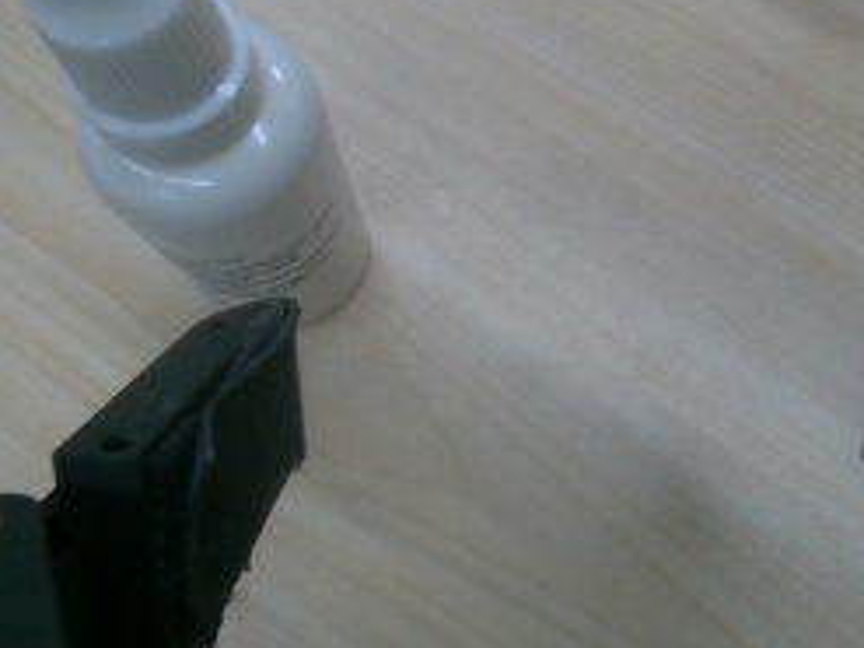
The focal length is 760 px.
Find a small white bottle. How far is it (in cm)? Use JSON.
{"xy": [211, 162], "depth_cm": 8.7}
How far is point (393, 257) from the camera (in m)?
0.143
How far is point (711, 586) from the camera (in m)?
0.129
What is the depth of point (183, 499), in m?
0.066
